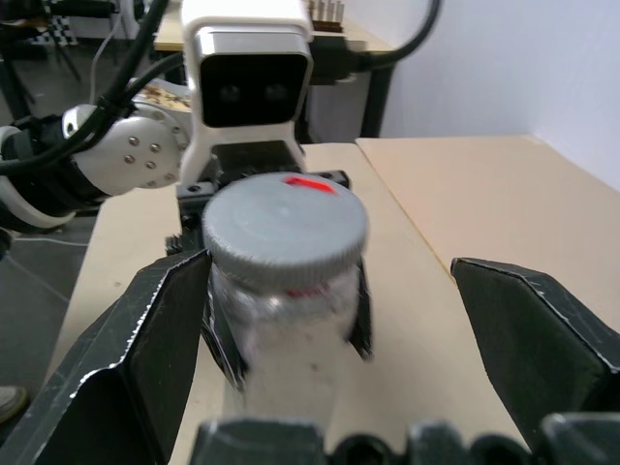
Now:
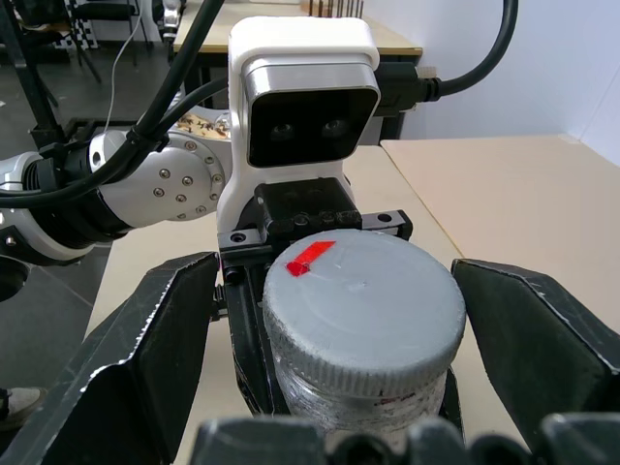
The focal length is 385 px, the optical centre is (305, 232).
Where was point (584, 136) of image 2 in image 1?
[547, 136]
